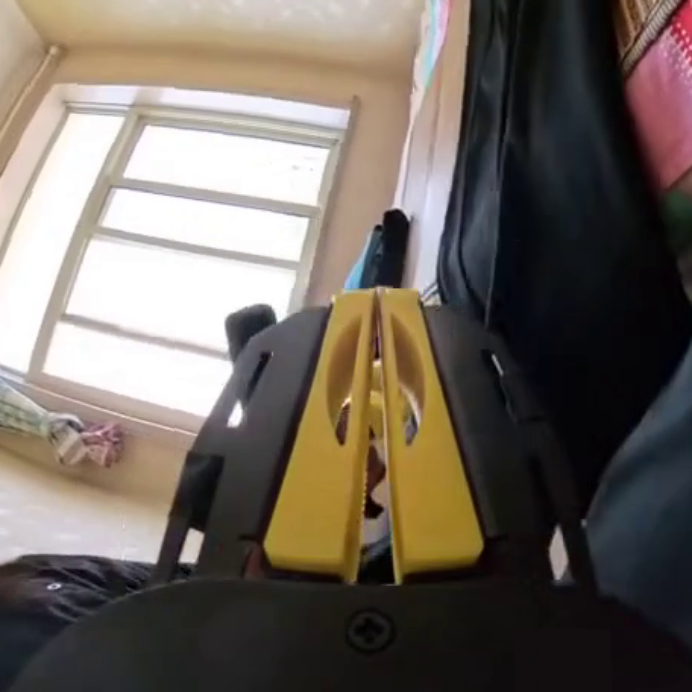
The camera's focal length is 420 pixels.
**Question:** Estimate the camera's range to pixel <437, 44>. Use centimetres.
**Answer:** 102.5 centimetres.

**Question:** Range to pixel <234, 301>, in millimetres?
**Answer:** 2045 millimetres.

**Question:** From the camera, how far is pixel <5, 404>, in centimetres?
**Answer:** 162.0 centimetres.

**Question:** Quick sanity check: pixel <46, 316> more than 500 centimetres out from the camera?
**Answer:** No.

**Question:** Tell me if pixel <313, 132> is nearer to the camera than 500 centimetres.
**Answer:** Yes.

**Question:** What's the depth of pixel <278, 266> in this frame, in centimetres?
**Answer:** 206.1 centimetres.

